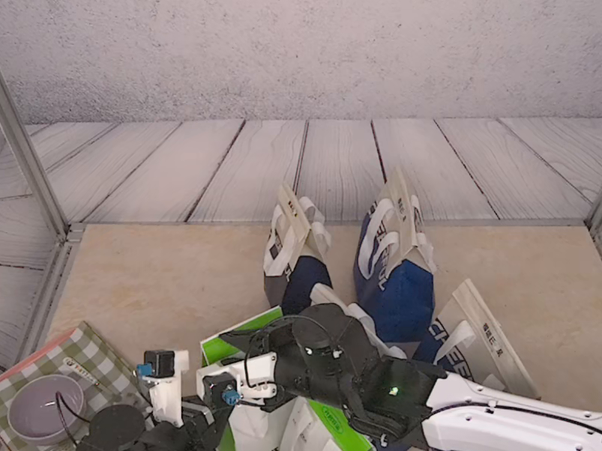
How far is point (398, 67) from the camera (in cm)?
100.1
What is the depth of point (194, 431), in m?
0.662
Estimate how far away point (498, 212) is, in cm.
126.5
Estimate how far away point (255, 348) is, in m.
0.653
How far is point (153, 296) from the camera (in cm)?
112.1
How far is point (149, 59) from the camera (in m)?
0.986
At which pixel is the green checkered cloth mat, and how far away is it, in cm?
(77, 354), 102.3 cm
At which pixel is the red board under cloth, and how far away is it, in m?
(78, 327), 1.053 m
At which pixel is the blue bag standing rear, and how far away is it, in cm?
(396, 266), 93.8 cm
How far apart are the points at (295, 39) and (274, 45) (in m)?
0.039
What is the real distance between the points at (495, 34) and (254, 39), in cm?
40.7
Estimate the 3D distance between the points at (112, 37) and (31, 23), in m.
0.130
